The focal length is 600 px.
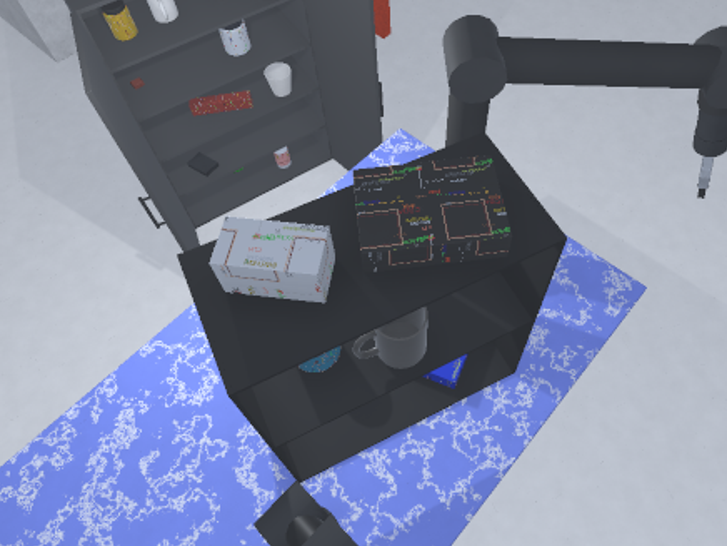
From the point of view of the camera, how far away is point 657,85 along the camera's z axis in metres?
0.85

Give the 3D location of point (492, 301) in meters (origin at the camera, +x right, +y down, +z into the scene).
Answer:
(0.206, 0.046, 0.947)

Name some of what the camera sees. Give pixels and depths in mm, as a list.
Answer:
- box (274, 259): 666 mm
- mug (397, 349): 842 mm

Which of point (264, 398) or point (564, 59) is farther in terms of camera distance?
point (264, 398)

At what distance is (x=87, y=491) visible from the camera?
1.08 m

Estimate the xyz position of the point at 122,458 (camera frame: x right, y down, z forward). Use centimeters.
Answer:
(-42.4, 32.8, 110.9)

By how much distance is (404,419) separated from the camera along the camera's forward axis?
109.5 centimetres

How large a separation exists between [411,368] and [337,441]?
0.27m

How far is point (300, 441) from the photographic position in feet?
3.58

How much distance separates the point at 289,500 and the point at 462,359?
41.9 cm

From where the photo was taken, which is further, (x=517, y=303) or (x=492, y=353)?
(x=492, y=353)

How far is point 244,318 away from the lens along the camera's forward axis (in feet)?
2.32

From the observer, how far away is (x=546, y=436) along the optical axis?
1.80 metres

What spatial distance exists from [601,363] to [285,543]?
1.39m

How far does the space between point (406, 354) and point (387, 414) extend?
0.28 metres

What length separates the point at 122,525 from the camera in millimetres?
1053

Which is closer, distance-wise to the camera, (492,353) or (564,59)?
(564,59)

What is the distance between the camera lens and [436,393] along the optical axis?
1115mm
